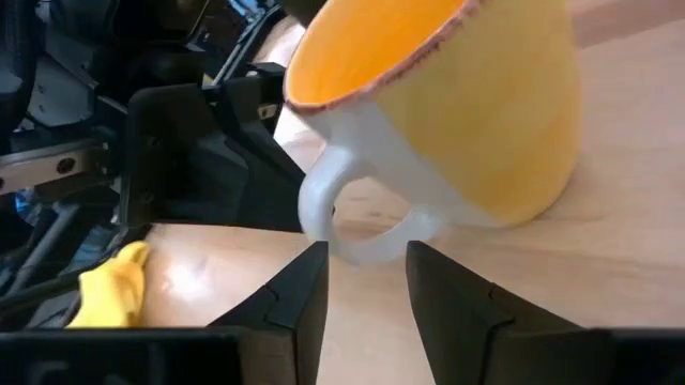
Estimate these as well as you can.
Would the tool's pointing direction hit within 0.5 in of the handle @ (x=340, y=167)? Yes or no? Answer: no
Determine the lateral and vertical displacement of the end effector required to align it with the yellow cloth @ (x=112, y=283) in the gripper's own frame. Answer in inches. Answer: You'd move 10.5 in to the left and 6.8 in down.
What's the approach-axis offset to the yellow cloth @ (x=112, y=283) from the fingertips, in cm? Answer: I'd say 23.1 cm.
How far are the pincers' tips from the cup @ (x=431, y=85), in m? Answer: About 0.054 m straight-line.
